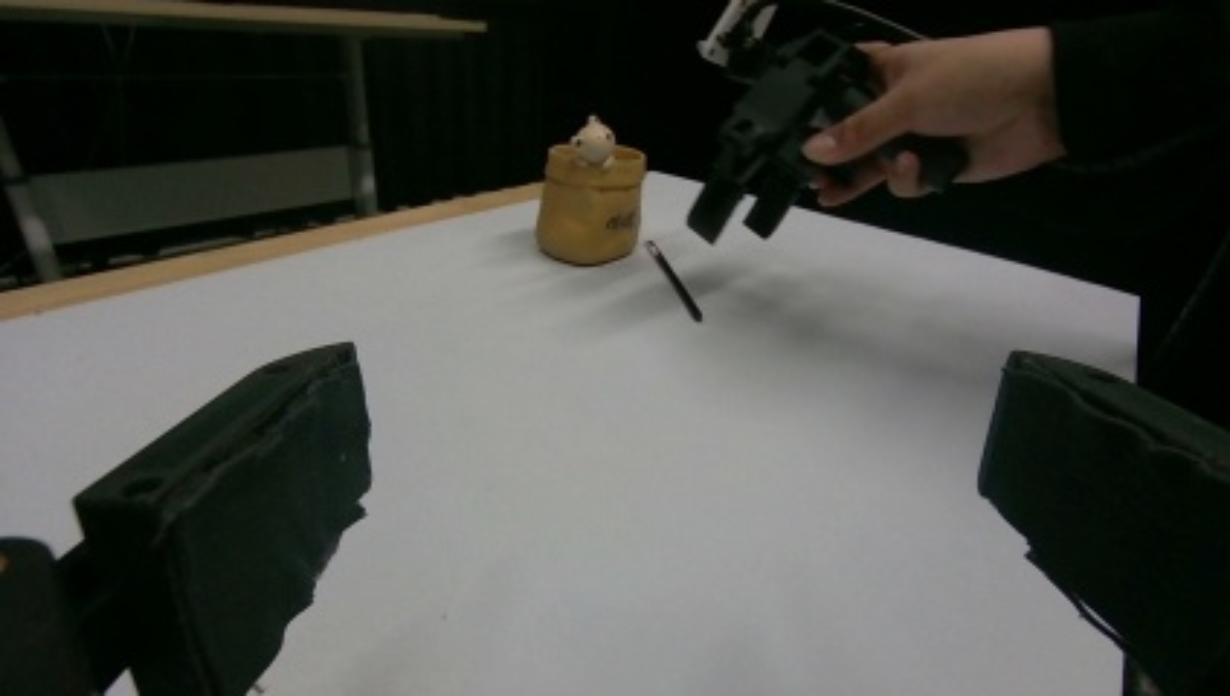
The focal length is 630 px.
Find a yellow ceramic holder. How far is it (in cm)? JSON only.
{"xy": [590, 204], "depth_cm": 46.1}
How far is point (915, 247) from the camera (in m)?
0.597
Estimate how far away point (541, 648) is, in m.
0.195
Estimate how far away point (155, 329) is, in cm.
34.6
